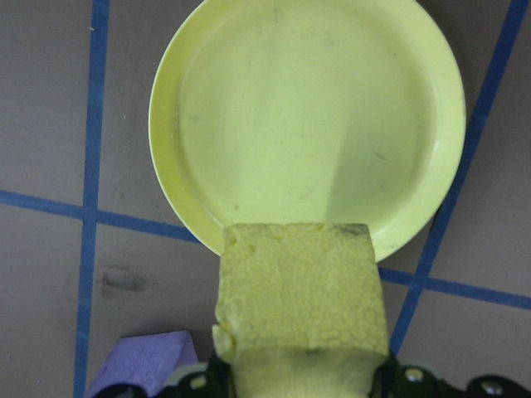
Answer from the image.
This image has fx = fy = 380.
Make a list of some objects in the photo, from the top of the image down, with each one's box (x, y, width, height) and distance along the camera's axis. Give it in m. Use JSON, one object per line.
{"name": "yellow plate", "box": [149, 0, 316, 260], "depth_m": 0.245}
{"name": "purple foam block", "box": [85, 331, 112, 67], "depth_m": 0.260}

